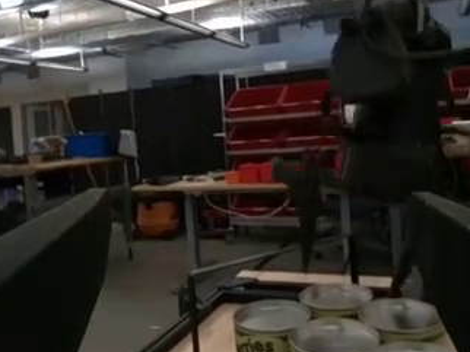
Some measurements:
**Is the can at x=333, y=342 further left than the gripper is? Reply YES or NO.**
NO

**How far ahead along the tool axis is the can at x=333, y=342 from the TCP? Reply in plain English.**
The remaining forward travel before the fingers are even with the can at x=333, y=342 is 0.169 m.

**What vertical jog, in the end effector's frame, puts the fingertips in line with the can at x=333, y=342? Reply in plain English.**
For the arm to point straight at the can at x=333, y=342, its up/down shift in the gripper's own frame is 0.199 m down.

